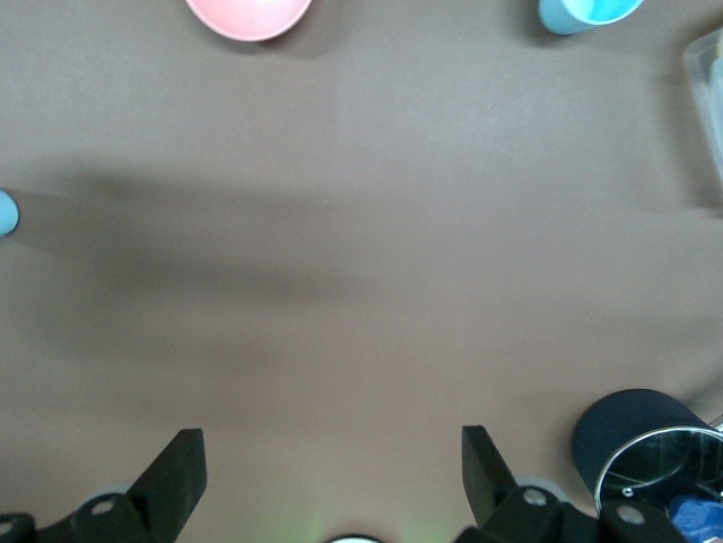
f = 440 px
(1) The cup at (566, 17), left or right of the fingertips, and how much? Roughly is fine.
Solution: 20 centimeters to the right
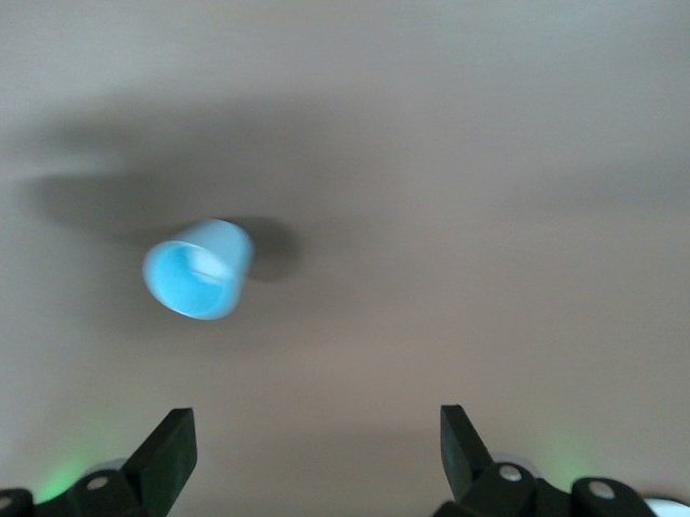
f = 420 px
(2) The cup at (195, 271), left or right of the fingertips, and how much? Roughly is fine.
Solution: 13 centimeters to the left
